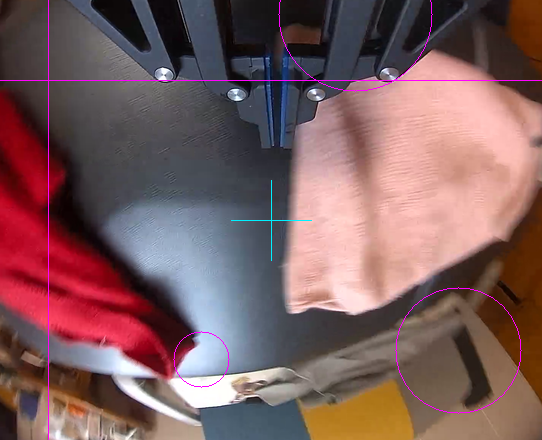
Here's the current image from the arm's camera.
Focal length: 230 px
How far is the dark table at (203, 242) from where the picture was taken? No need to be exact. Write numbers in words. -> Twenty centimetres.
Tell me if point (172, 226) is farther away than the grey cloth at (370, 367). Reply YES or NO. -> NO.
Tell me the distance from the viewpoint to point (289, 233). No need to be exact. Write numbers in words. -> Twenty-one centimetres.
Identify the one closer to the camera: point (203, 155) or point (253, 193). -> Point (203, 155).
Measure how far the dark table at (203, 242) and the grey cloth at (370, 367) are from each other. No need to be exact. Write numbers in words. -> Seventy-five centimetres.
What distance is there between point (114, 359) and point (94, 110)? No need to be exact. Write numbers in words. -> Forty centimetres.
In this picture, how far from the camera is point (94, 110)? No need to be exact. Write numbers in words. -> Twelve centimetres.
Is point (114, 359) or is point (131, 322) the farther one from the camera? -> Point (114, 359).
